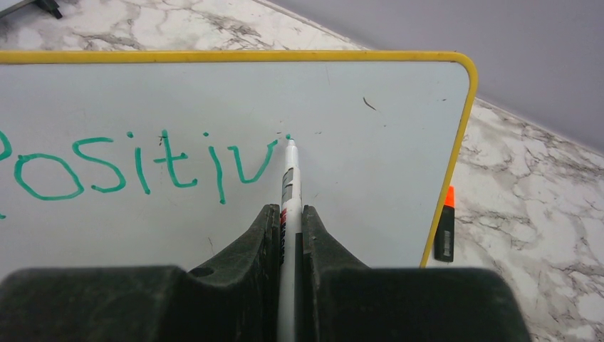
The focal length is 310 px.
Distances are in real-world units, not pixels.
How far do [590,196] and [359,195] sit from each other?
0.483m

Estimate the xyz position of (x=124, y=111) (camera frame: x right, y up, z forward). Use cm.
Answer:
(-10.2, 3.5, 17.4)

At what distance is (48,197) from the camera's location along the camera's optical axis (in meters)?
0.188

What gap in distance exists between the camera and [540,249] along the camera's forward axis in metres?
0.432

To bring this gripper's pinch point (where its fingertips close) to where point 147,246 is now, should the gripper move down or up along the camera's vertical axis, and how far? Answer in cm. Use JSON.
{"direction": "down", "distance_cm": 3.3}

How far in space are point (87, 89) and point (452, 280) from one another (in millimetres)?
195

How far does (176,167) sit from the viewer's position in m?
0.196

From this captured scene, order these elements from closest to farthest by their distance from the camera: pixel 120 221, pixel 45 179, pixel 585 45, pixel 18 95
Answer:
pixel 18 95 → pixel 45 179 → pixel 120 221 → pixel 585 45

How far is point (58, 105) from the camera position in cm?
16.5

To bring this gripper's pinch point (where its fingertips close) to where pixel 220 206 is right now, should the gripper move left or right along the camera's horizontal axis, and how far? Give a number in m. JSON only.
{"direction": "left", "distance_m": 0.053}

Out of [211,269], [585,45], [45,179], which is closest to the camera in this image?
[211,269]

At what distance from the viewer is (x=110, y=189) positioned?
0.634 feet

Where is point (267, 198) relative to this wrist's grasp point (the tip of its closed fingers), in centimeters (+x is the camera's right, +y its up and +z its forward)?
(-2.1, 0.1, 7.2)

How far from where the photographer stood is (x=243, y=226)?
0.228m

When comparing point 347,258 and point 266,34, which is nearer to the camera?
point 347,258

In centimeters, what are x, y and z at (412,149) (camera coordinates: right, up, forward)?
(8.0, 1.7, 22.7)

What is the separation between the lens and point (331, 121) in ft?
0.667

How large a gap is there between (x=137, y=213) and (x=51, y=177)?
0.052 meters

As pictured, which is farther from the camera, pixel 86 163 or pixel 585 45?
pixel 585 45

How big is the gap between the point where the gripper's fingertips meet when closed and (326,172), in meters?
0.077

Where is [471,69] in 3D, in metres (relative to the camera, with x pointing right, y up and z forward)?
(0.113, 0.070, 0.207)

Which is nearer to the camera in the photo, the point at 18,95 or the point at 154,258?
the point at 18,95

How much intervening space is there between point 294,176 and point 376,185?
0.096 metres

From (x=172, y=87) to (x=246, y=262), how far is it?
132 millimetres

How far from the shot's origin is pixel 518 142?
508 mm

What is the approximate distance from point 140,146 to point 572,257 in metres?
0.559

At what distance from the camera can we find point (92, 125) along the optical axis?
17.3 cm
